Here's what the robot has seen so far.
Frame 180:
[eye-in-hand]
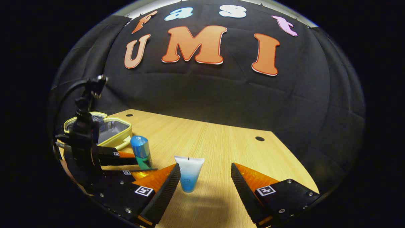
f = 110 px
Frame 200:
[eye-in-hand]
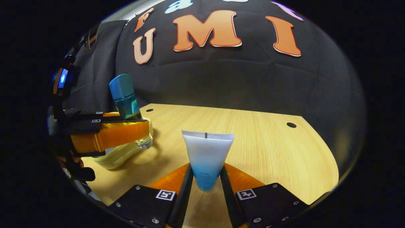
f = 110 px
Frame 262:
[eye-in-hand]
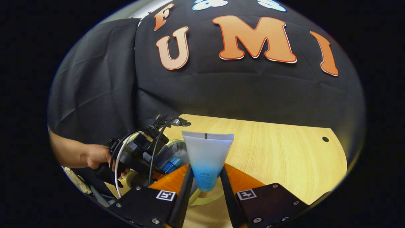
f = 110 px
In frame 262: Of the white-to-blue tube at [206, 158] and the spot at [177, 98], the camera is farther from the spot at [177, 98].
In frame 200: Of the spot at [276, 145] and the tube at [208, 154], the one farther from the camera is the spot at [276, 145].
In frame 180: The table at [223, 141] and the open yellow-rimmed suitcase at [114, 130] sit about 0.522 m from each other.
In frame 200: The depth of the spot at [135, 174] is 0.215 m.
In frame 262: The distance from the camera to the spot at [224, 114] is 0.663 m.
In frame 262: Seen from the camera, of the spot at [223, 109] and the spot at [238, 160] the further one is the spot at [223, 109].
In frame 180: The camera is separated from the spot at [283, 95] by 0.499 m.
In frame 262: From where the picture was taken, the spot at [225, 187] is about 0.083 m away.
